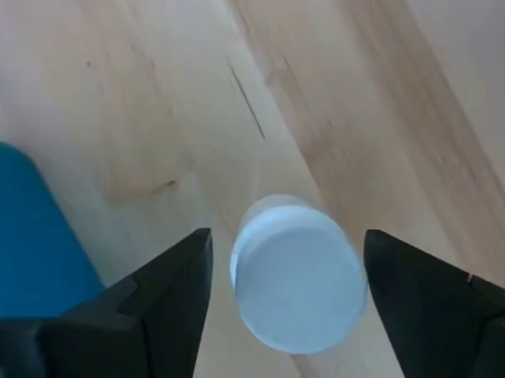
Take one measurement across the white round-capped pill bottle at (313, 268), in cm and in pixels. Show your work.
Physical span ≈ 3.4 cm
Edges: (234, 290), (358, 256)
Span in pixels = sqrt((358 - 234)^2 + (290 - 256)^2) = 129 px
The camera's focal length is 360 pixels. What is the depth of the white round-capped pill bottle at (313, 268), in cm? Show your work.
Distance = focal length * physical span / span in pixels = 360 * 3.4 / 129 = 9.5 cm
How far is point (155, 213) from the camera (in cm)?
16.5
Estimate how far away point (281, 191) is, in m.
0.17
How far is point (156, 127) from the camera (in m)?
0.16
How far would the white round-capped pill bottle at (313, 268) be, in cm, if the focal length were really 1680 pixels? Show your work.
Distance = focal length * physical span / span in pixels = 1680 * 3.4 / 129 = 44.3 cm
